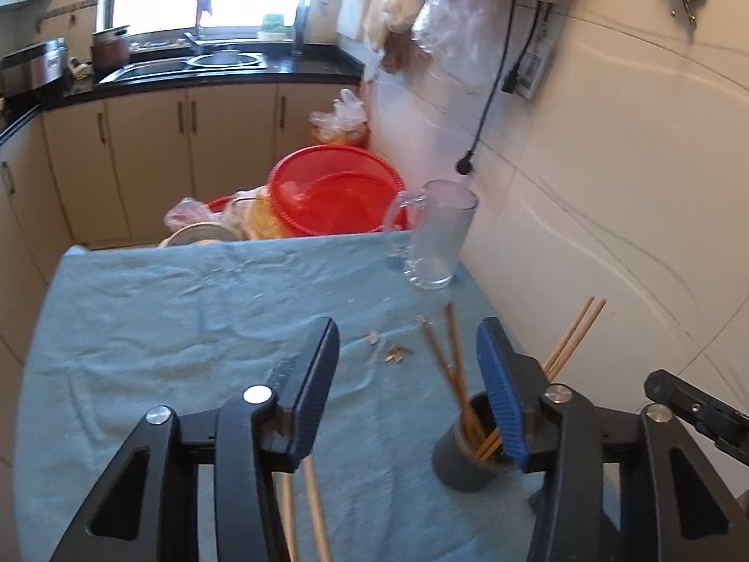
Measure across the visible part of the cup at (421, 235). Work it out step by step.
Physical size ≈ 15.9 cm
Edge pixels: (407, 277), (441, 180)
Apparent size = √((441 - 407)² + (277 - 180)²) = 103 px
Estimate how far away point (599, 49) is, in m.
0.414
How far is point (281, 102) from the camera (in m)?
1.253
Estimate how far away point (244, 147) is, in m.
1.299
